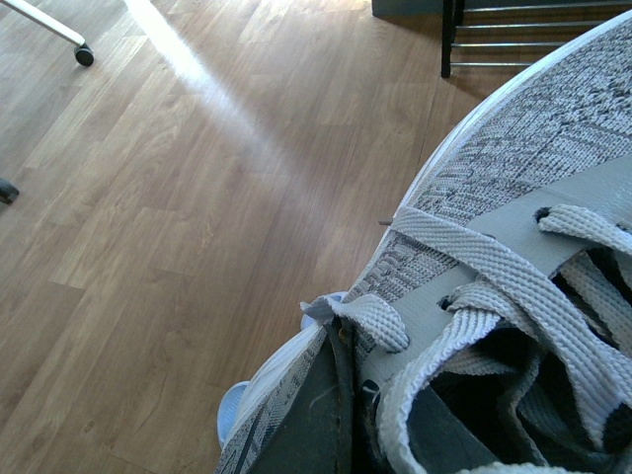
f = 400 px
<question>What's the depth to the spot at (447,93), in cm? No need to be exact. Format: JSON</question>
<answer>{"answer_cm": 77}</answer>
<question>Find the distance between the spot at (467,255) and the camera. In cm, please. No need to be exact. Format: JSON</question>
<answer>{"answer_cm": 8}</answer>
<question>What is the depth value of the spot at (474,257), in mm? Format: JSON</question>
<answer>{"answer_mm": 81}</answer>
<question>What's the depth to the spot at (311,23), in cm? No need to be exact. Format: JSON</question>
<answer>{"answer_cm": 105}</answer>
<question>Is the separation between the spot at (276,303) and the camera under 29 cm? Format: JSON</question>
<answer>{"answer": false}</answer>
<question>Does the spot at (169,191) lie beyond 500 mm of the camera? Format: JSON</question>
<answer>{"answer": true}</answer>
